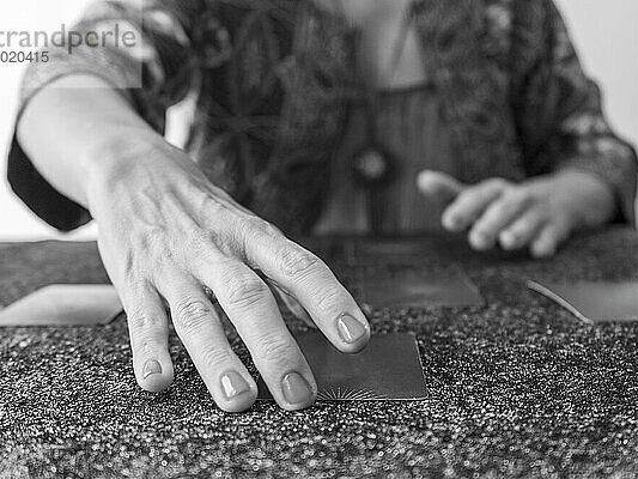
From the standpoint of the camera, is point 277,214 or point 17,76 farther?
point 277,214

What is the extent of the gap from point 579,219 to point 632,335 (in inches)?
16.4

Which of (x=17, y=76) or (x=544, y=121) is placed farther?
(x=544, y=121)

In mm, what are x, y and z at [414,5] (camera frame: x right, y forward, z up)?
(123, 943, 301)

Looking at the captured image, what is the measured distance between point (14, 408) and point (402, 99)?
0.73 metres

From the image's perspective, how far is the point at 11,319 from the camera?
0.50 m

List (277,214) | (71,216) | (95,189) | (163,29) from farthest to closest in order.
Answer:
(277,214) → (163,29) → (71,216) → (95,189)

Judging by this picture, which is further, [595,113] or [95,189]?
[595,113]

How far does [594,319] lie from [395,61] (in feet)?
1.89

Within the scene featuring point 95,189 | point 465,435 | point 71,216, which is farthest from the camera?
point 71,216

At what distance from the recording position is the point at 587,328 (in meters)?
0.46

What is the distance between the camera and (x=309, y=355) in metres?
0.41

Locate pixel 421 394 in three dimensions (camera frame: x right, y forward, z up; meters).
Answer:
(0.05, 0.35, -0.07)

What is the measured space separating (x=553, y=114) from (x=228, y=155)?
446mm

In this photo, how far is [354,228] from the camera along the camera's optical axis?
100 centimetres

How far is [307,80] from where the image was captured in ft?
2.93

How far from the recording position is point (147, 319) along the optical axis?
0.40 meters

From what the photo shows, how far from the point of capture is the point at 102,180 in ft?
1.61

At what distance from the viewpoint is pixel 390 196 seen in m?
1.00

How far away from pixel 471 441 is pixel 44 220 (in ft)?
1.56

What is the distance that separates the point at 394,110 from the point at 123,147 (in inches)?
20.9

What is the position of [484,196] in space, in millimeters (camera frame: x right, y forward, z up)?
(169, 748, 43)

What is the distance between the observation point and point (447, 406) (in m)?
0.34
